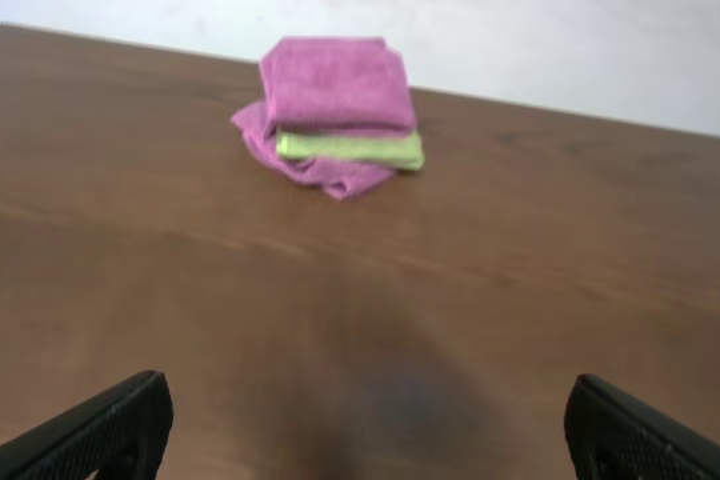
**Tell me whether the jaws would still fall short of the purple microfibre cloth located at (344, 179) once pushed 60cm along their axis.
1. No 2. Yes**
1

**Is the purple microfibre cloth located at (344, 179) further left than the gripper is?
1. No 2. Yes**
2

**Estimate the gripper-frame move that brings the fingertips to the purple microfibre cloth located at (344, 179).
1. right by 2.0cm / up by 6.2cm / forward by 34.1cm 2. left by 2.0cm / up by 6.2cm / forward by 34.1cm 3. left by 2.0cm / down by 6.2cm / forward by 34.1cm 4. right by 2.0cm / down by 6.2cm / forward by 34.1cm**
3

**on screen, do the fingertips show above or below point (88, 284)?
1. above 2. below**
2

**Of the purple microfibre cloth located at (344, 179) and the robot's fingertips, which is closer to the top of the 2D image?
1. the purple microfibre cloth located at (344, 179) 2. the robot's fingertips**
1

